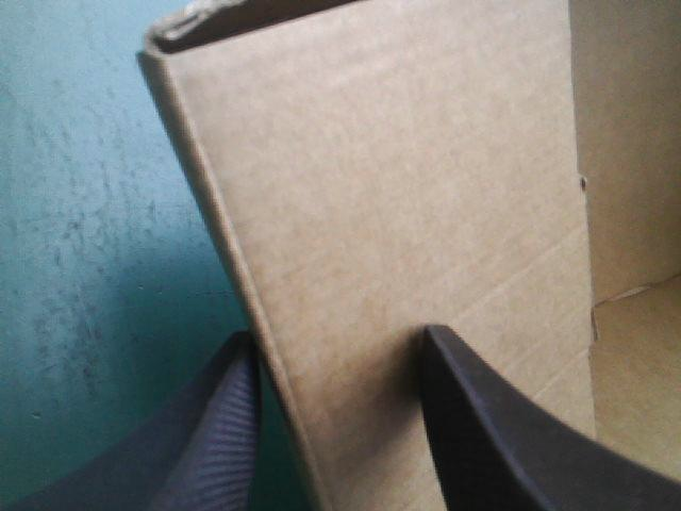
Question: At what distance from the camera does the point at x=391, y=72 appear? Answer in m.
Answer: about 0.105 m

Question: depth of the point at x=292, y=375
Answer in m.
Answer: about 0.103 m

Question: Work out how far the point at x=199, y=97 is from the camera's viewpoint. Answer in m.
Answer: about 0.084 m

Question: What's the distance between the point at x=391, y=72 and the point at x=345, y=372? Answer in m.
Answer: about 0.062 m

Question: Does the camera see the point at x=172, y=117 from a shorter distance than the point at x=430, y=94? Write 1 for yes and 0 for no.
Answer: 1

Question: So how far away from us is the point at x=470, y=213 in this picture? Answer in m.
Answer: about 0.125 m

